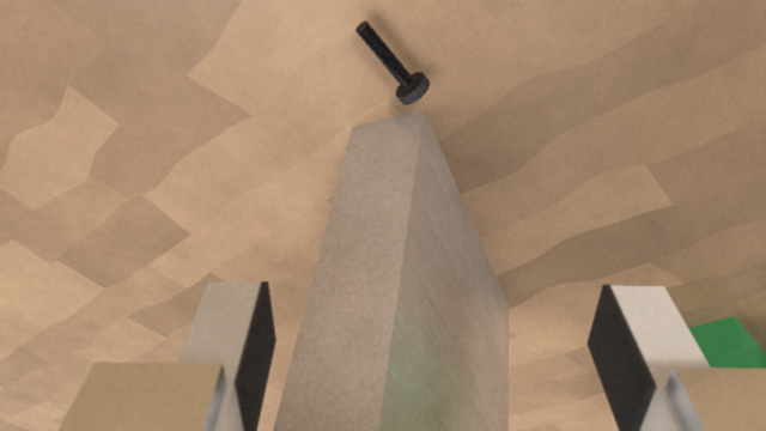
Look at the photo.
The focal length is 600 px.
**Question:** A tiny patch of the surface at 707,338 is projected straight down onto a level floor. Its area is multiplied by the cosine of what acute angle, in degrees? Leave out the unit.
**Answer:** 90

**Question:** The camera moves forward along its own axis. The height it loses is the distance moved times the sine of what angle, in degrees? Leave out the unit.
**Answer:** 41

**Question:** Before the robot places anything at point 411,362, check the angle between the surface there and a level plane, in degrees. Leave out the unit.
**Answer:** 90

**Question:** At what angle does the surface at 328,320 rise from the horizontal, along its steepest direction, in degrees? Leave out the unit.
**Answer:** 90

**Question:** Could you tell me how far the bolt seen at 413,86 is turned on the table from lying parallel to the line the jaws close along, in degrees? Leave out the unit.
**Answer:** 52

